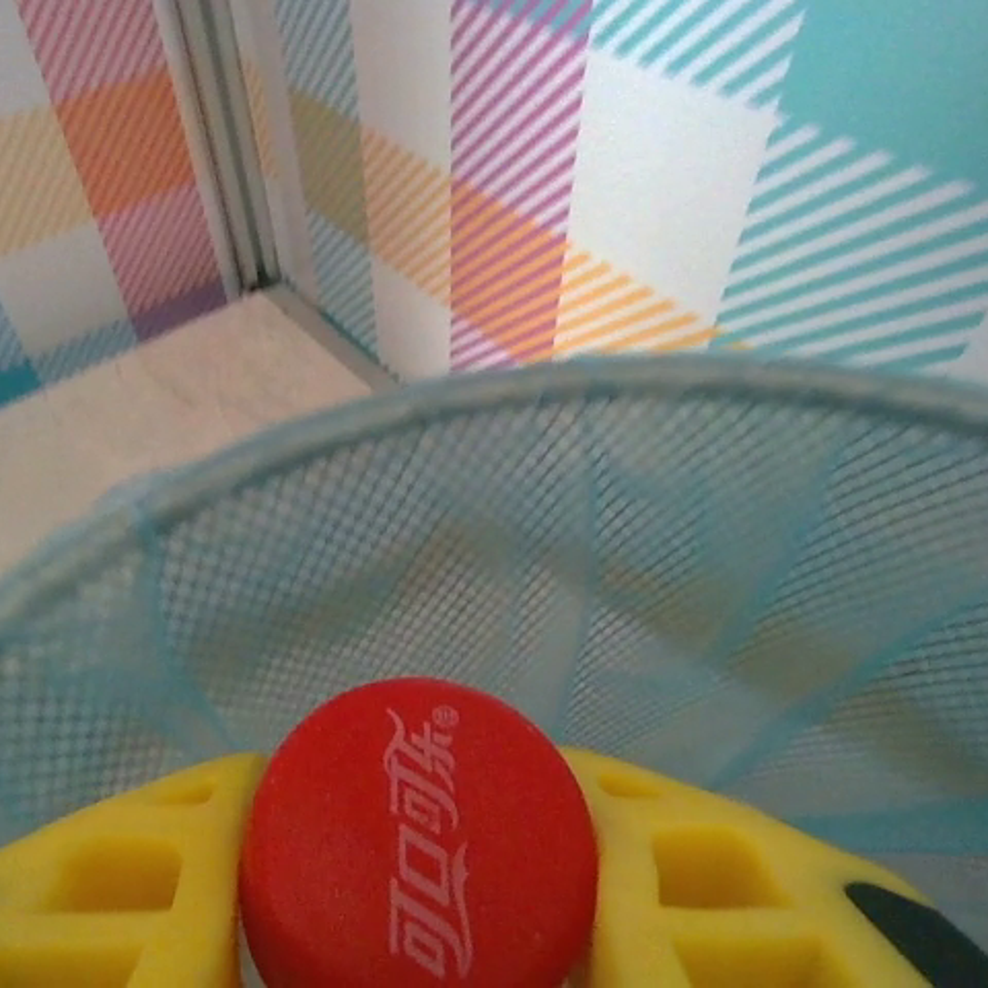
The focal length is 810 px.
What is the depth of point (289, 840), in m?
0.065
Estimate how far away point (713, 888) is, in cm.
6.8
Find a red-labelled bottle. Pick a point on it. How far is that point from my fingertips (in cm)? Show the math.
Where the fingertips would meet: at (406, 801), depth ≈ 9.3 cm
Red-labelled bottle: at (418, 842), depth ≈ 6.6 cm
Forward = object depth − fingertip depth = 6.6 − 9.3 = -2.7 cm
Right of the fingertips ≈ 0.1 cm
Down from the fingertips ≈ -0.7 cm
Distance = √(forward² + right² + down²) = √((-2.7)² + 0.1² + (-0.7)²) = 2.8 cm
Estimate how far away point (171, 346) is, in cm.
61.6
